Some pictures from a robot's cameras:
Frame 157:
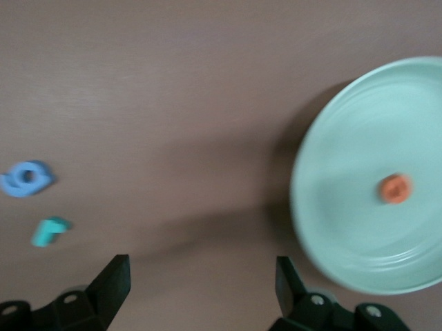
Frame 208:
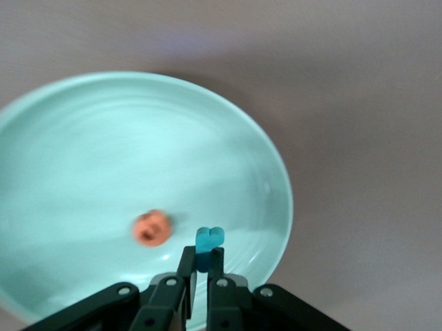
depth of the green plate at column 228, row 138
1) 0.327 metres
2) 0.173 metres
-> 2
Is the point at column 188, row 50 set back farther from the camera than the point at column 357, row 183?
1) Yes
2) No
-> 2
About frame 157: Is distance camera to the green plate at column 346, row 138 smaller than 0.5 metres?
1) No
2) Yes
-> 2
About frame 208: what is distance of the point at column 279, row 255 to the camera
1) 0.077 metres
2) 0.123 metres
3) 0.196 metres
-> 3
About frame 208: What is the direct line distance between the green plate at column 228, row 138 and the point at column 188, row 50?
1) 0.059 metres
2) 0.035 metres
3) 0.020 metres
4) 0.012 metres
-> 1
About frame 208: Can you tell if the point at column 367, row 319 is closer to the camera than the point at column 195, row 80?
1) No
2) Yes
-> 1
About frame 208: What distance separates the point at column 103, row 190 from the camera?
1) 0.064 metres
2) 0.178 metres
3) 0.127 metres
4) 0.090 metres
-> 2
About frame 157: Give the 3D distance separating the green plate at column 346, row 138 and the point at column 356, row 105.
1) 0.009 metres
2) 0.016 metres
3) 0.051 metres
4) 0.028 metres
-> 4
